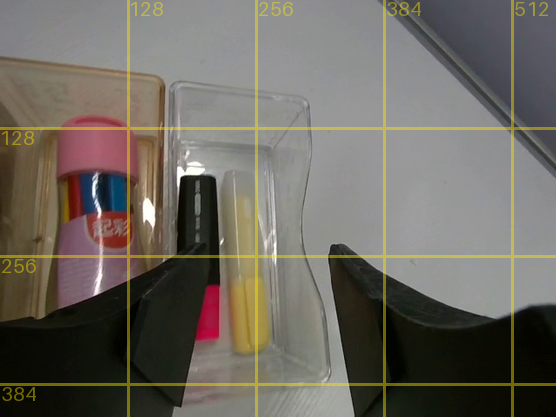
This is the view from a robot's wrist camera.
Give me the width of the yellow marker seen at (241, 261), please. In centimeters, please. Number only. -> 2.3
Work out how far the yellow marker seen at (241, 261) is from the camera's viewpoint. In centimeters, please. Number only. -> 21.3
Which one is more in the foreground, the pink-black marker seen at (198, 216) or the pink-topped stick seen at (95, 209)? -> pink-topped stick
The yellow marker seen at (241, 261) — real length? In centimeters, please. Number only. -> 12.1
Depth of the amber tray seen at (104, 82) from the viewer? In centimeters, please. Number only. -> 17.2
